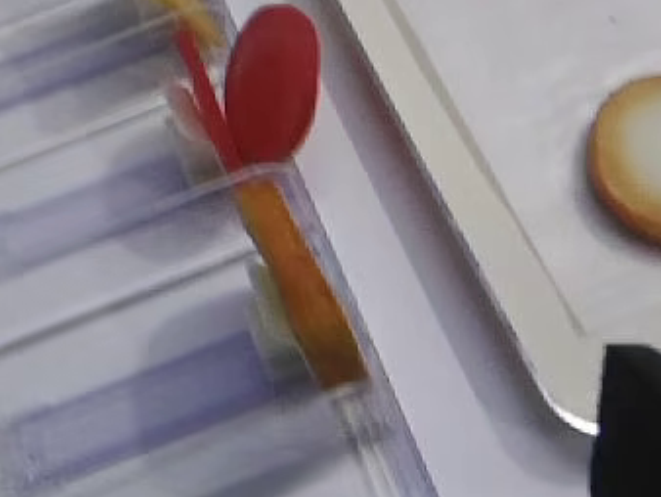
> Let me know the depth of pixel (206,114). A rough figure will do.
Roughly 43 cm.
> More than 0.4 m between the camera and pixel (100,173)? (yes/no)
Yes.
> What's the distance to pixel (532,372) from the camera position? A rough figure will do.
The camera is 39 cm from pixel (532,372).
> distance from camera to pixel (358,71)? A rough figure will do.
51 cm or so.
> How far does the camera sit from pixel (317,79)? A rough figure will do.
43 cm or so.
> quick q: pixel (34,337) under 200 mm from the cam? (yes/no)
No.
